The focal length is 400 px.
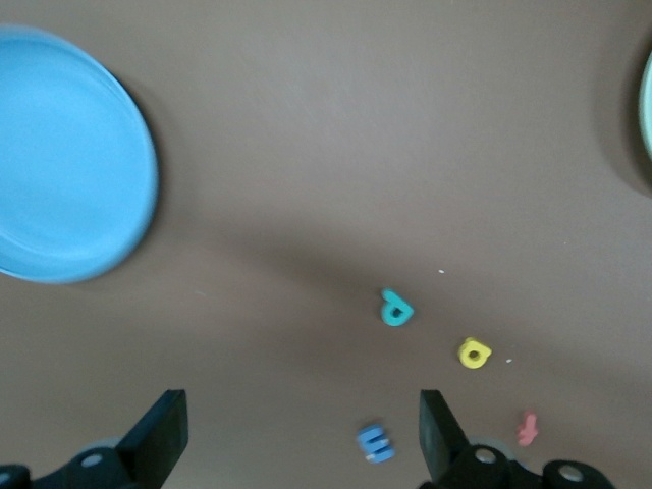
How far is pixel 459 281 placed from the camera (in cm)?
35.7

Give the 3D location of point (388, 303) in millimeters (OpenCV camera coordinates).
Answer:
(54, 49, 357)

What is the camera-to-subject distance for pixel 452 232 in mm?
348

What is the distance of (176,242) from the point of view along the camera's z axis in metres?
0.355

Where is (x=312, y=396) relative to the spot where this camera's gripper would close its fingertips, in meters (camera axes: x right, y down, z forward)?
(-0.006, 0.082, 0.219)

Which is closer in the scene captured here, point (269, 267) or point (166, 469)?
point (166, 469)

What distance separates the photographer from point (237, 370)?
0.379 metres

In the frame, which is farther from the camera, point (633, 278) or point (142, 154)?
point (633, 278)

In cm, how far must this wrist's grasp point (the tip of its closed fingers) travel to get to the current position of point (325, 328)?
20.5

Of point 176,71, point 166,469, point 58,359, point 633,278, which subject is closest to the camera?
point 166,469

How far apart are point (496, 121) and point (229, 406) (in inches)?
14.14

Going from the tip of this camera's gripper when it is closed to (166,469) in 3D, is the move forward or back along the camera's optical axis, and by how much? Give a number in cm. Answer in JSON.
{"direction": "back", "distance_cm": 3.3}

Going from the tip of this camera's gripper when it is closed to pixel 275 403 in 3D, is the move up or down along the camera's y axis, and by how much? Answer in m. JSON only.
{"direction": "down", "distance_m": 0.090}

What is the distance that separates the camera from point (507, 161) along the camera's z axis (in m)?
0.335

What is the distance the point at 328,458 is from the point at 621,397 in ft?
0.957

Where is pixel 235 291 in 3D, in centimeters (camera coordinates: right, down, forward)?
(-8.6, 3.9, 36.3)

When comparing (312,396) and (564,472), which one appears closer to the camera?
(564,472)

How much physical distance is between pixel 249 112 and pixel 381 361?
254 millimetres

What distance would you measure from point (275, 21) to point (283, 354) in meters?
0.289

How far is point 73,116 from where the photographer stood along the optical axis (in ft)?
1.081

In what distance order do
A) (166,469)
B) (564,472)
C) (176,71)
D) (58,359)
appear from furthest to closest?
(58,359) > (176,71) > (166,469) > (564,472)

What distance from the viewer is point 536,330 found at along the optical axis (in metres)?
0.365

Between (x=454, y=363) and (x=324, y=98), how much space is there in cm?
26.8

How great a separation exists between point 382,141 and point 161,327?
0.265 meters

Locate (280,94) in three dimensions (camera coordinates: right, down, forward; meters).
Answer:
(-0.040, -0.129, 0.328)

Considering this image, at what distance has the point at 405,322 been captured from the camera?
36.6 centimetres

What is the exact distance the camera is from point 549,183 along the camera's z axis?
338 millimetres
